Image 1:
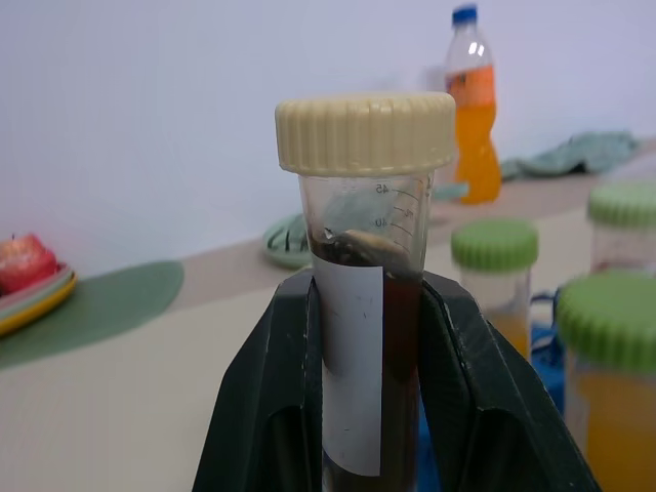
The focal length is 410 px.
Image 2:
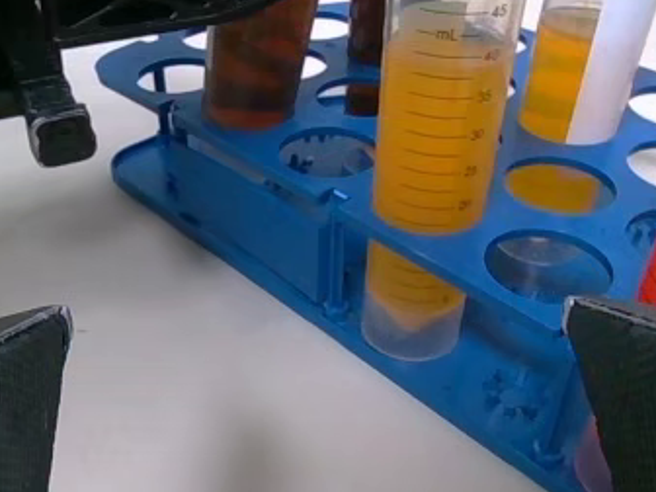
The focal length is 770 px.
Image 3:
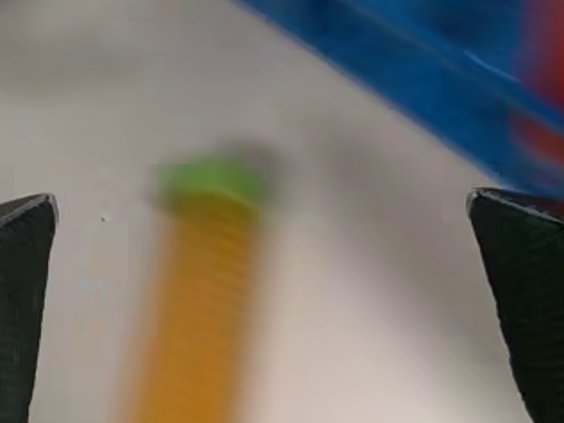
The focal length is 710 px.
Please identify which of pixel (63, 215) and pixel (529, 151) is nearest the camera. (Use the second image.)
pixel (529, 151)
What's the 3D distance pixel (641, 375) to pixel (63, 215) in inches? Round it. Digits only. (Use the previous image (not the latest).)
9
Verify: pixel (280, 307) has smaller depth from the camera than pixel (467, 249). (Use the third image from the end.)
yes
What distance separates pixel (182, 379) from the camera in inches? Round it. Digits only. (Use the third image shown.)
8
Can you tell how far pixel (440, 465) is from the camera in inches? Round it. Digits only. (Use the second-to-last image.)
7
